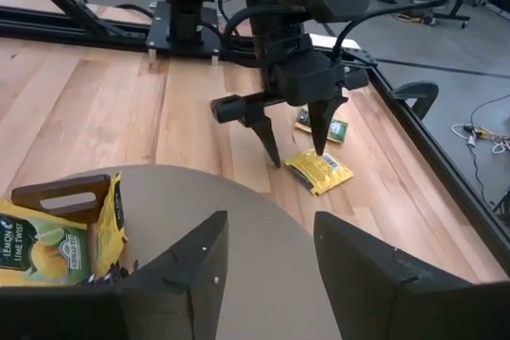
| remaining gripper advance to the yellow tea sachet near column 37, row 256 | 3.2 inches |
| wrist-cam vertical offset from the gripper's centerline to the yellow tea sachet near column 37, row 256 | Down 2.9 inches |
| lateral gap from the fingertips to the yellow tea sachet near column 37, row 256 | Left 6.1 inches |
